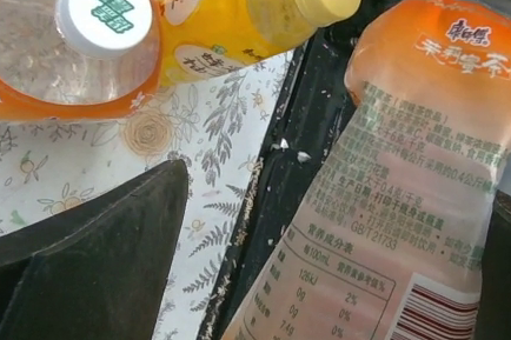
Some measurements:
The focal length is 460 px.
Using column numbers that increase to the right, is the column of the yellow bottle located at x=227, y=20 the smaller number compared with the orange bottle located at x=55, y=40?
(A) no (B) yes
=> A
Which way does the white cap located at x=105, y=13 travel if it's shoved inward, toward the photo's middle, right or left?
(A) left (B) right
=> B
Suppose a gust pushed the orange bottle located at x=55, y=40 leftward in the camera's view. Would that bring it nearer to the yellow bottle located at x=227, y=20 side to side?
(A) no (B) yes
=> A
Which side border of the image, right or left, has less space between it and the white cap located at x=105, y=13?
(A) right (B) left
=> B
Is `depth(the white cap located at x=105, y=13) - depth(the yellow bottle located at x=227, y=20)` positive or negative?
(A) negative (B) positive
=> A
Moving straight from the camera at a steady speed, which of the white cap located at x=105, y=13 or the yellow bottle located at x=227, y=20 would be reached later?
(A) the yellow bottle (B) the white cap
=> A
